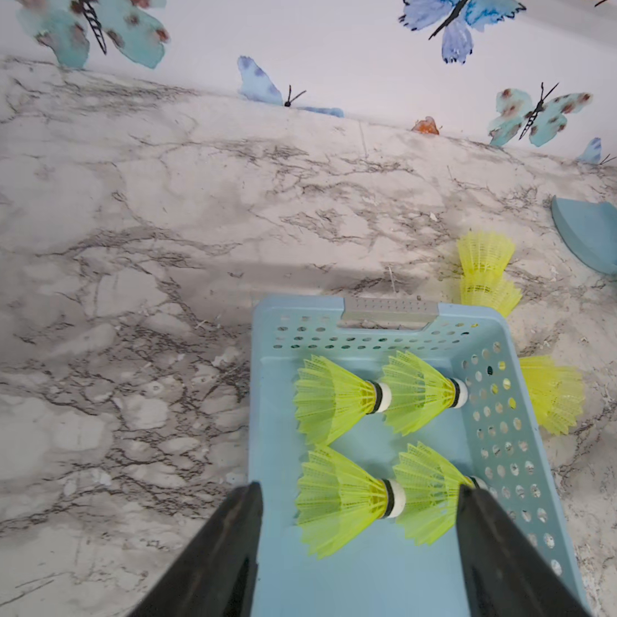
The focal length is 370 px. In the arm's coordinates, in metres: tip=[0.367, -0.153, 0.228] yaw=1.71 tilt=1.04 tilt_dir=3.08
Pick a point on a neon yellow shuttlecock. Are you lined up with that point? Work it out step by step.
Neon yellow shuttlecock: pixel (342, 500)
Where the gripper would land, going straight down: (261, 520)
Gap right in the image ≈ 0.048 m
Gap up in the image ≈ 0.010 m
Image right, in the arm's axes = (cos(yaw), sin(yaw)) = (cos(1.71), sin(1.71)) = (-0.139, 0.990)
Image up, in the arm's axes = (-sin(yaw), cos(yaw)) = (-0.990, -0.139)
Move = gap right * image right + gap up * image up = 0.048 * (-0.139, 0.990) + 0.010 * (-0.990, -0.139) = (-0.017, 0.046) m
Goal = tip + move = (0.367, -0.153) + (-0.017, 0.046) = (0.350, -0.107) m
Distance to move = sqrt((-0.017)^2 + 0.046^2) = 0.049 m
Lined up (within 0.02 m)? 0.049 >= 0.02, so no
